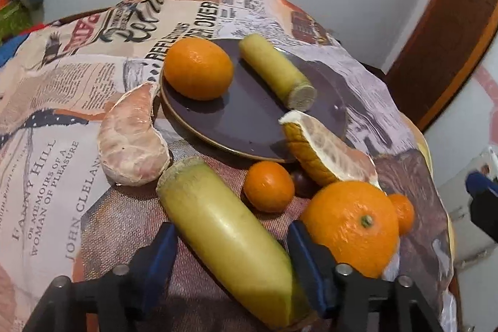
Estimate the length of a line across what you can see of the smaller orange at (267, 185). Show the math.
Actual span ≈ 3.3 cm
Edge pixels: (249, 168), (287, 205)
Apparent span = √((287 − 249)² + (205 − 168)²) = 53 px
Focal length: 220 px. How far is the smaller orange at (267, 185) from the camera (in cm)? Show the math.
Distance from the camera = focal length × actual span ÷ apparent span = 220 × 3.3 ÷ 53 = 13.7 cm
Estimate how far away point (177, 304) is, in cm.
9.9
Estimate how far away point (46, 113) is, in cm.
14.4
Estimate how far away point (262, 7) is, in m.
0.456
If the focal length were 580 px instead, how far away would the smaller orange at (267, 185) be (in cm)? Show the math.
Distance from the camera = focal length × actual span ÷ apparent span = 580 × 3.3 ÷ 53 = 36.1 cm
